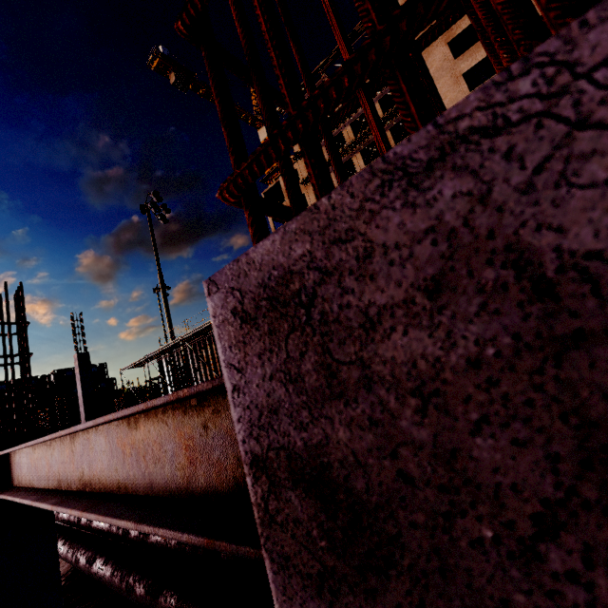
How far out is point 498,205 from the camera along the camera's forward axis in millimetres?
251

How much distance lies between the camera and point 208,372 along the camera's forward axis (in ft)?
54.4

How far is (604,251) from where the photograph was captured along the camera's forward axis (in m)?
0.21

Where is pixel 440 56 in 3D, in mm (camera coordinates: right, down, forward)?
(14028, -25465, 31281)

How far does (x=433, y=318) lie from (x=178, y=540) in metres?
0.93

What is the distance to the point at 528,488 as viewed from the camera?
9.5 inches

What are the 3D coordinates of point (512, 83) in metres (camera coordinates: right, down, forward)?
(0.17, -0.18, 0.24)

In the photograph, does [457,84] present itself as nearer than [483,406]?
No

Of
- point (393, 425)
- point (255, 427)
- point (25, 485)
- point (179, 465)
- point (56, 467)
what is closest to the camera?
point (393, 425)

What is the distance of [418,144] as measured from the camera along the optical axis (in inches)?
11.4

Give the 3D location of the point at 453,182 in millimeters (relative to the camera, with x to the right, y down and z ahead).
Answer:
(134, -108, 271)

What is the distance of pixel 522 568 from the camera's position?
0.24 meters

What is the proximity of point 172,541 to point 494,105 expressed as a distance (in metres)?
7.03

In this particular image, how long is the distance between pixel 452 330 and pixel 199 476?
104 centimetres

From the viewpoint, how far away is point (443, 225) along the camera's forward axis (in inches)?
10.9

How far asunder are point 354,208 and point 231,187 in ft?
0.92

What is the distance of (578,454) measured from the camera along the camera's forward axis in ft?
0.73

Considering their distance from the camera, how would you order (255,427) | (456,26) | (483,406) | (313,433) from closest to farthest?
1. (483,406)
2. (313,433)
3. (255,427)
4. (456,26)

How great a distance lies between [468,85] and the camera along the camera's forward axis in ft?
106

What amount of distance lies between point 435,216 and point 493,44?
547 millimetres

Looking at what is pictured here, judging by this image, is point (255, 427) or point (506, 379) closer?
point (506, 379)

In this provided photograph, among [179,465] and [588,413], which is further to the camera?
[179,465]

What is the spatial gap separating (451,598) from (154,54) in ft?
209
